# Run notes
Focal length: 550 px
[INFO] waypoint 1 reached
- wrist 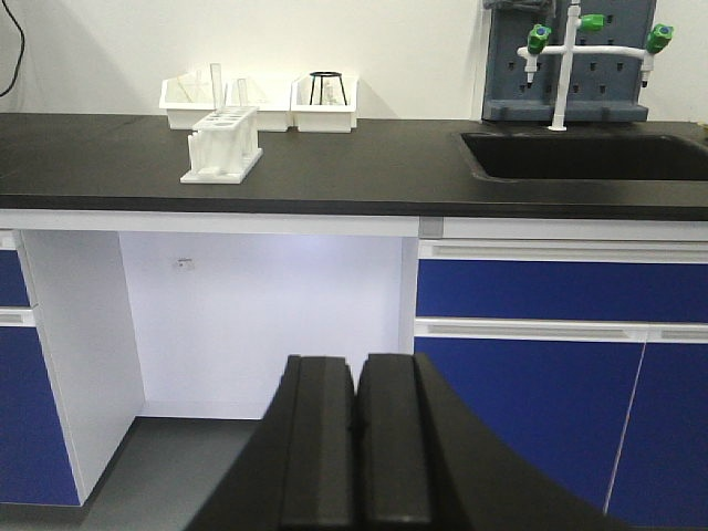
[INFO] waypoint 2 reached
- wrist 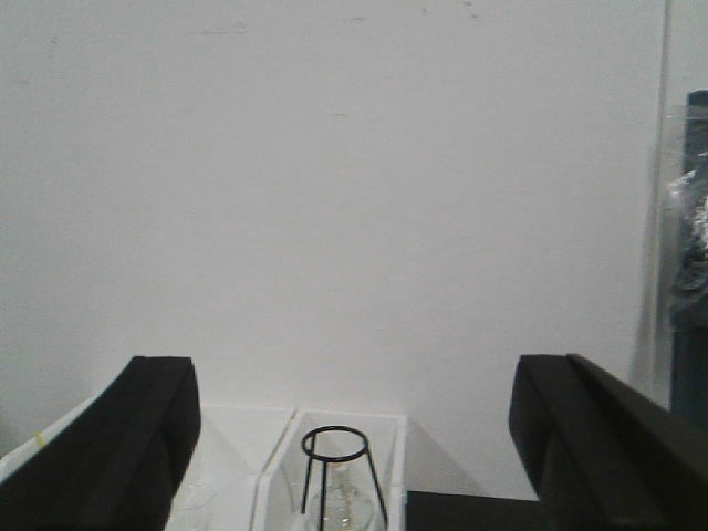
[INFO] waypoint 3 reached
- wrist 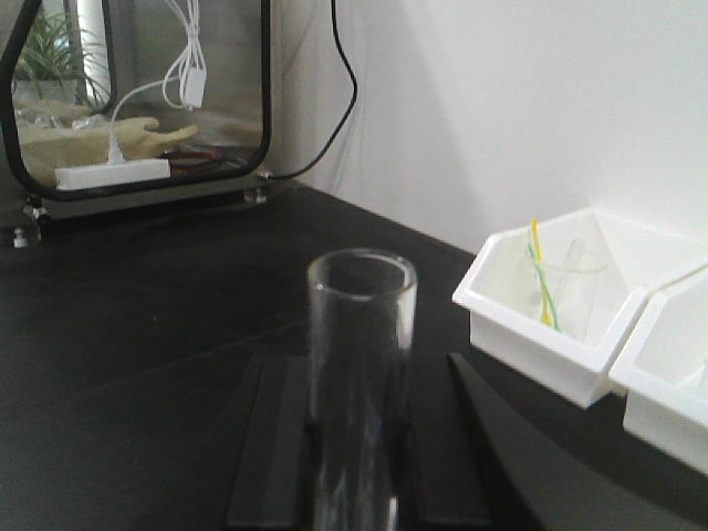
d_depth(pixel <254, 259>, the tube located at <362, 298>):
72 centimetres
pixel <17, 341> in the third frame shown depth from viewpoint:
56 centimetres
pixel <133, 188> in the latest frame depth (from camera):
86 centimetres
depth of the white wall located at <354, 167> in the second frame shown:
75 centimetres
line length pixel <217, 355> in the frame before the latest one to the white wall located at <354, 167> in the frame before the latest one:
34 centimetres
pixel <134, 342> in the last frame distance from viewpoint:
58 centimetres
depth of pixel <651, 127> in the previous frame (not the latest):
69 centimetres
